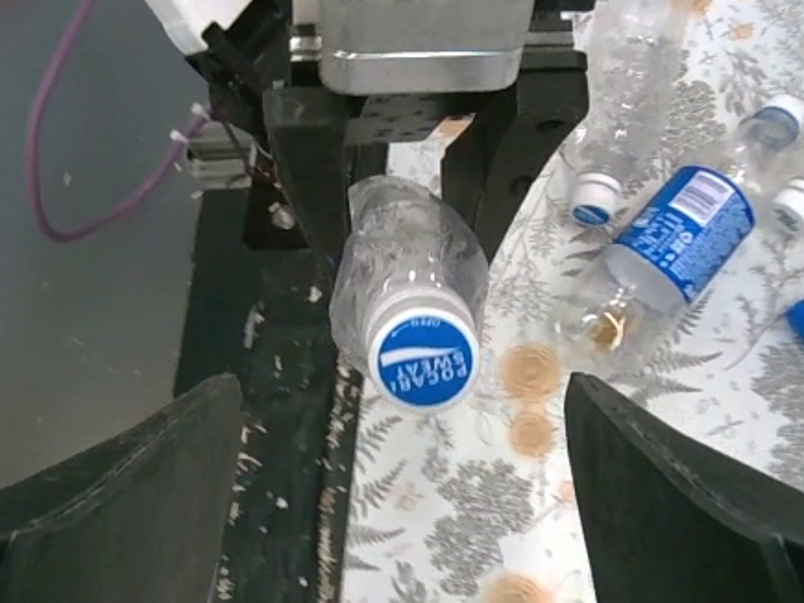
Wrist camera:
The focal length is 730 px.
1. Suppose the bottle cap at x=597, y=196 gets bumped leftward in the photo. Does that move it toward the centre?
yes
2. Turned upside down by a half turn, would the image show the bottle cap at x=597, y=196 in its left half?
yes
